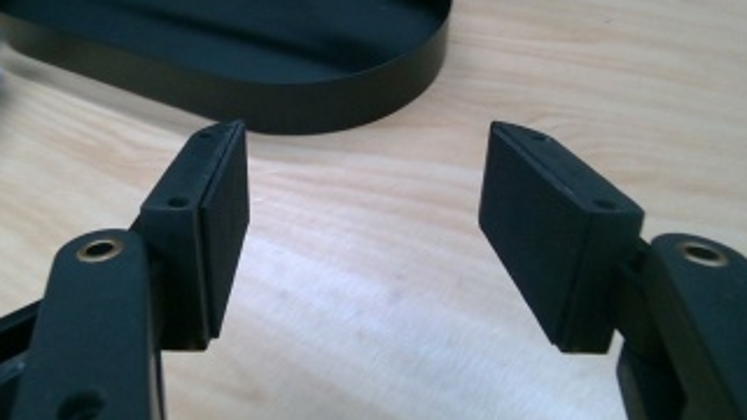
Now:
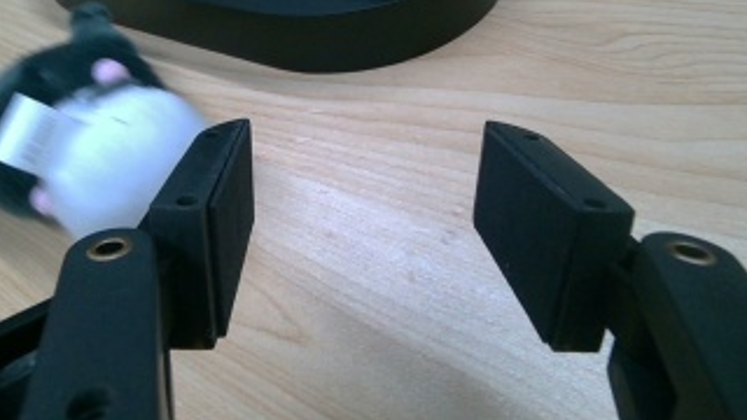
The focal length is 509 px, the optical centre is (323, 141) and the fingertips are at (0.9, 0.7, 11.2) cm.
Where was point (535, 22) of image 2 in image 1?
[469, 98]
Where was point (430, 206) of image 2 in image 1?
[377, 268]
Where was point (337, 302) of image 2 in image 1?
[292, 359]
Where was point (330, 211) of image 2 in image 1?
[284, 270]
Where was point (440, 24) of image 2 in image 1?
[388, 96]
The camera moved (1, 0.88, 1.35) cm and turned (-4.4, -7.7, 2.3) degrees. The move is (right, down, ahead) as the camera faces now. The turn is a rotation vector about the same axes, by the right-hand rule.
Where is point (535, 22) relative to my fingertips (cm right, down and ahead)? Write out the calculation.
In image 1: (469, 98)
Lens distortion: small, but the point shifts too little to triangulate reliably
Estimated depth ~ 21.3 cm
Right of the camera = (x - centre x) * depth / focal length = (535 - 323) * 21.3 / 509 = 8.9 cm
Down from the camera = (y - centre y) * depth / focal length = (22 - 141) * 21.3 / 509 = -5.0 cm
From the fingertips = (right, down, depth) - fingertips = (8.9, -5.0, 21.3) - (0.9, 0.7, 11.2) = (8.0, -5.7, 10.1) cm
Is that point where the fingertips would close? no
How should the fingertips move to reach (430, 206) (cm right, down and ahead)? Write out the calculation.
In image 1: (377, 268)
Lens distortion: small
Corrected for the turn = (377, 268) rotated by (4.4, 7.7, -2.3) degrees = (451, 226)
Parallax in x = 451 - 430 = 21 px
Pixels from centre = 451 - 323 = 128 px
Depth = (focal length * move right - pixels from centre * move ahead) / parallax = (509 * 1 - 128 * 1.35) / 21 = (509 - 172.8) / 21 = 336.2 / 21 = 16.0 cm
Right of the camera = (x - centre x) * depth / focal length = (430 - 323) * 16.0 / 509 = 3.4 cm
Down from the camera = (y - centre y) * depth / focal length = (206 - 141) * 16.0 / 509 = 2.0 cm
From the fingertips = (right, down, depth) - fingertips = (3.4, 2.0, 16.0) - (0.9, 0.7, 11.2) = (2.5, 1.3, 4.8) cm
Is that point where the fingertips would close? no
